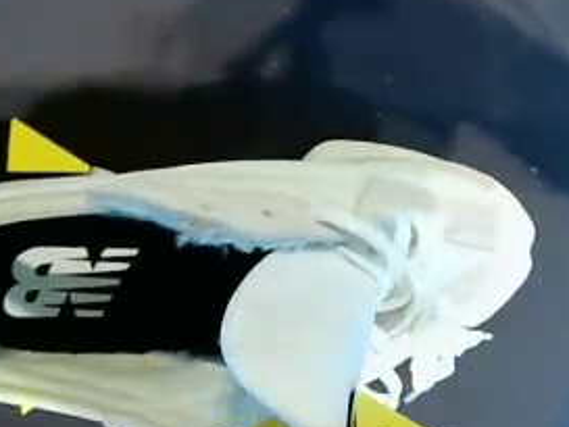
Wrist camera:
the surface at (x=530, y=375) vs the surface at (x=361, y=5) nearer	the surface at (x=361, y=5)
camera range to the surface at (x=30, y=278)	15.8 centimetres
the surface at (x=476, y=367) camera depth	26.4 centimetres
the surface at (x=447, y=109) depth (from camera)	23.4 centimetres
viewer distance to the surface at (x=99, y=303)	16.8 centimetres
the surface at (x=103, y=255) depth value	16.8 centimetres
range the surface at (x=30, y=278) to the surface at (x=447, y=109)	22.8 centimetres
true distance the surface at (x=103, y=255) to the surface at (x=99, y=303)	2.0 centimetres
